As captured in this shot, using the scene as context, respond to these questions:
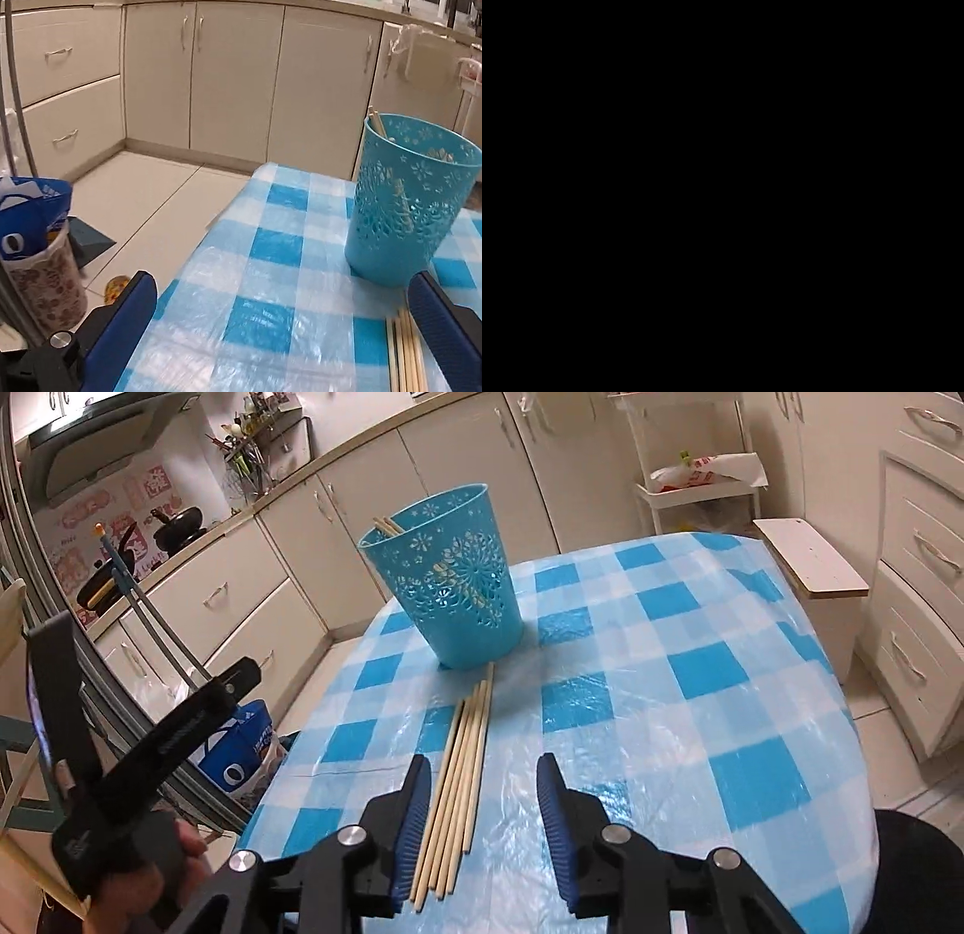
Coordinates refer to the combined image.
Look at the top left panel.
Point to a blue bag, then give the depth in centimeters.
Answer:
[39, 242], 54.9 centimeters

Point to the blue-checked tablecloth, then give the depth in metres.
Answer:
(263, 329), 0.259 metres

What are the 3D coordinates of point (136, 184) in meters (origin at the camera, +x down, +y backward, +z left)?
(-0.048, -1.306, 0.453)

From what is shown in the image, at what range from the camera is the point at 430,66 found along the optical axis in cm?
85.6

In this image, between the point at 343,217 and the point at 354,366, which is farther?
the point at 343,217

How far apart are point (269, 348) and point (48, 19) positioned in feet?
3.921

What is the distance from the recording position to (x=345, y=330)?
25.9cm

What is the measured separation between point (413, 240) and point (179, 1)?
1294 millimetres

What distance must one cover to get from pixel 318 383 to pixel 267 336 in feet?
0.204

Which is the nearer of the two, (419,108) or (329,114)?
(419,108)

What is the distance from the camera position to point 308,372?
22.1cm

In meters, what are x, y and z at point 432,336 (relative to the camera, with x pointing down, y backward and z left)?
(0.048, -0.082, -0.062)

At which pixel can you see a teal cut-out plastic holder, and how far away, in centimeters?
[410, 206], 24.8 centimeters

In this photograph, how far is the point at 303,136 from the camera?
1.259 m

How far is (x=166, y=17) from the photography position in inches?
46.25

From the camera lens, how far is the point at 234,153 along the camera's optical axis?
140.5cm

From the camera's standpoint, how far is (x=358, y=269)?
324mm

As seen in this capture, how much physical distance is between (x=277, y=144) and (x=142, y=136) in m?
0.692

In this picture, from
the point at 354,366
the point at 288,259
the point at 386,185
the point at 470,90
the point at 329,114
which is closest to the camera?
the point at 354,366

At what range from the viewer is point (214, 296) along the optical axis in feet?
0.947
